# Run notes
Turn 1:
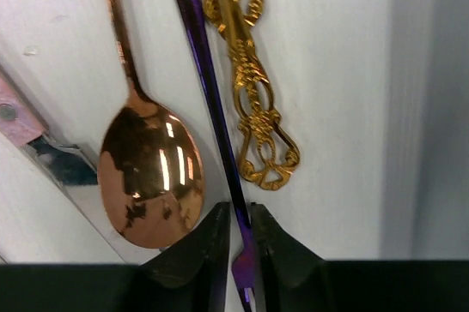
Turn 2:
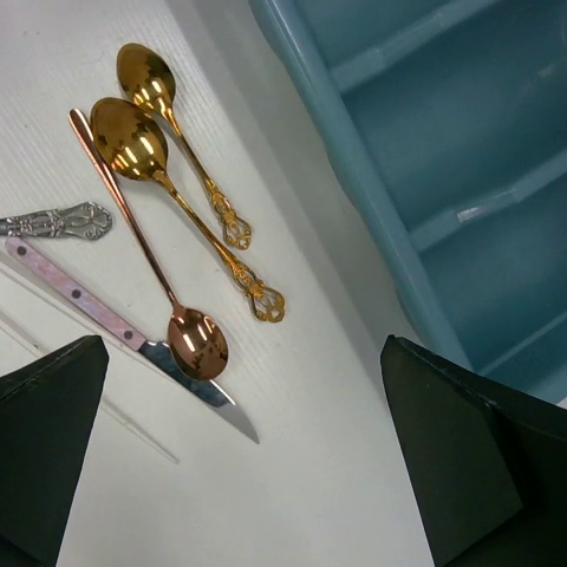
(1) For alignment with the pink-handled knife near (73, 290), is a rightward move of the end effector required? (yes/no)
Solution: no
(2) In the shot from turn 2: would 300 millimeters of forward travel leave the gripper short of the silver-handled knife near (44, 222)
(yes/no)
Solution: no
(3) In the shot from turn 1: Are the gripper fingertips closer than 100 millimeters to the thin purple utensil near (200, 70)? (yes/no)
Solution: yes
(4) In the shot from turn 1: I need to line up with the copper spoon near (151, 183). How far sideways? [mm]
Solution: left by 32 millimeters
